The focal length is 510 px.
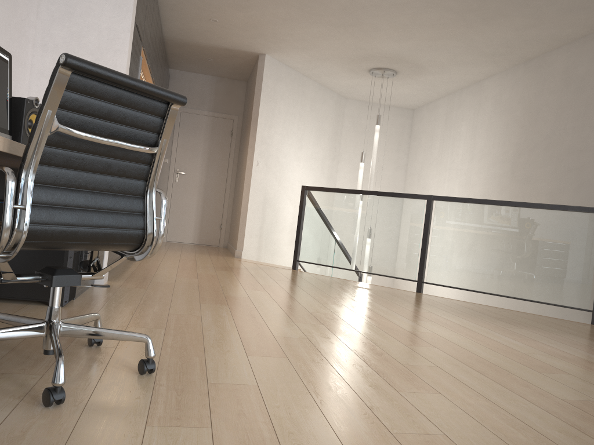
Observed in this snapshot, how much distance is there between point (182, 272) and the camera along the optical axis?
4715mm

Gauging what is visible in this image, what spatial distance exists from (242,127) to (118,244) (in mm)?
6612

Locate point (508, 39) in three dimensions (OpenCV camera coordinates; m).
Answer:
(2.19, -1.89, 5.32)

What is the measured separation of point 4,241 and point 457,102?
273 inches

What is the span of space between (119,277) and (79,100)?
8.71ft

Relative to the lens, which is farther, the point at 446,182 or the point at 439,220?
the point at 446,182

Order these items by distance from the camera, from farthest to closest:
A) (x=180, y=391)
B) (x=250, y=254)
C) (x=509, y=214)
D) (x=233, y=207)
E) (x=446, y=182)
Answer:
(x=233, y=207) > (x=446, y=182) > (x=250, y=254) > (x=509, y=214) > (x=180, y=391)

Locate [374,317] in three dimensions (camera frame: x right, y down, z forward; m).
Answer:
(0.53, 0.65, 3.52)

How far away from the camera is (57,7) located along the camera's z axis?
3455mm

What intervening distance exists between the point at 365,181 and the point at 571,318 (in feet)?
14.7

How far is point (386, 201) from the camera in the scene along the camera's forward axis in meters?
5.50

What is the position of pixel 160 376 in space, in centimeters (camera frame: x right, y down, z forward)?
(-48, 55, 183)

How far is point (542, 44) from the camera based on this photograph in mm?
5353

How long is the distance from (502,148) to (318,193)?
2291mm

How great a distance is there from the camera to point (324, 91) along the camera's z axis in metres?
8.03

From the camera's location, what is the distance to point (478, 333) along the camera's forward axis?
337 centimetres

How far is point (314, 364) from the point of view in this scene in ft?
7.21

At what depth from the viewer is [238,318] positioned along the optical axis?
117 inches

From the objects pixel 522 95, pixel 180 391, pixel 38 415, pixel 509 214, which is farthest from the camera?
pixel 522 95

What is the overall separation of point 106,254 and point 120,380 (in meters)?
2.05

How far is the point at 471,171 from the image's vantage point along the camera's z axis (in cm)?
678

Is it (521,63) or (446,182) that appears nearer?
(521,63)

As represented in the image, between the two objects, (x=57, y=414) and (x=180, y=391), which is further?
(x=180, y=391)
